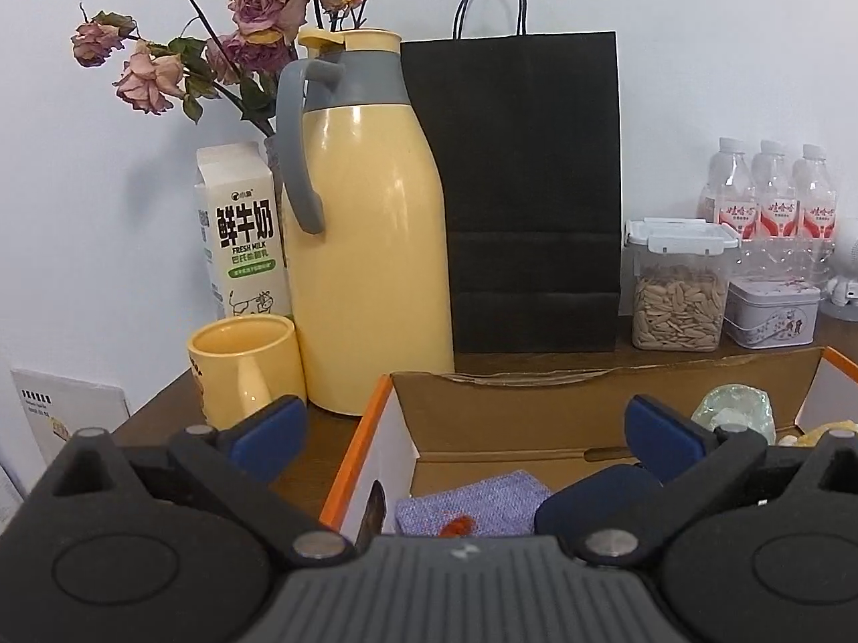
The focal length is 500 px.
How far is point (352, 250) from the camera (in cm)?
36.9
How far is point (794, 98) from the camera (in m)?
0.533
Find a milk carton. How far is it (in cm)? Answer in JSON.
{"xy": [234, 192], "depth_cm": 45.2}
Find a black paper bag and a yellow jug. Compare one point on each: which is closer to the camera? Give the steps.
Black paper bag: pixel (521, 117), depth ≈ 47.8 cm
Yellow jug: pixel (364, 204), depth ≈ 36.4 cm
Comparison: 36.4 < 47.8
Closer to the camera: yellow jug
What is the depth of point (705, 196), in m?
0.572
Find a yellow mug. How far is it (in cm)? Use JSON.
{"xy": [245, 361], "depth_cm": 34.2}
